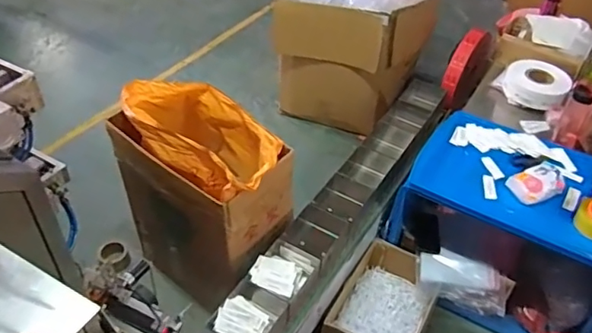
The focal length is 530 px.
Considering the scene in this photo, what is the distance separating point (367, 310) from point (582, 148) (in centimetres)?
84.3

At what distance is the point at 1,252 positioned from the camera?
0.51m

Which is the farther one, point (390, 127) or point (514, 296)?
point (390, 127)

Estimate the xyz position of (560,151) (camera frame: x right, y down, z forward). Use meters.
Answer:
(0.809, -0.045, 1.609)

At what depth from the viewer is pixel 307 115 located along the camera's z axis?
2287mm

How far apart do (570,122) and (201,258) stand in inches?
47.44

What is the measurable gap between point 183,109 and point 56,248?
33.29 inches

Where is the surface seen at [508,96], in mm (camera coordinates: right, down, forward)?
(763, -253, 1888)

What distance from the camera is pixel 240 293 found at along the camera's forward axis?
127.3 centimetres

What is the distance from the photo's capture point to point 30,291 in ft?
1.57

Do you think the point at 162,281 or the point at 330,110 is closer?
the point at 162,281

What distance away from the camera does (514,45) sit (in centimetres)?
198.6

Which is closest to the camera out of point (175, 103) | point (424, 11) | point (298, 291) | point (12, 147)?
point (12, 147)

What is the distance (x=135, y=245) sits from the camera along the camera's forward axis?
5.726ft

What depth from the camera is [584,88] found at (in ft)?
5.15

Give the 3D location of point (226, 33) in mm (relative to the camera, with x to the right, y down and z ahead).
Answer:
(-382, -728, 2884)

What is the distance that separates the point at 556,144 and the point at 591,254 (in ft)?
1.48

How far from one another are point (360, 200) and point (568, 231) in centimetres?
54.7

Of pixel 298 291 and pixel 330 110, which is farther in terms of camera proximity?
pixel 330 110

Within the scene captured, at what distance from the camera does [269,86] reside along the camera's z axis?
7.618 ft

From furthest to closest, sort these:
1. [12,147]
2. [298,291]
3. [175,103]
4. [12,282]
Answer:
1. [175,103]
2. [298,291]
3. [12,147]
4. [12,282]

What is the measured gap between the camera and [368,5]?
2068 mm

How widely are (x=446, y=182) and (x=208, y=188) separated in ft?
2.25
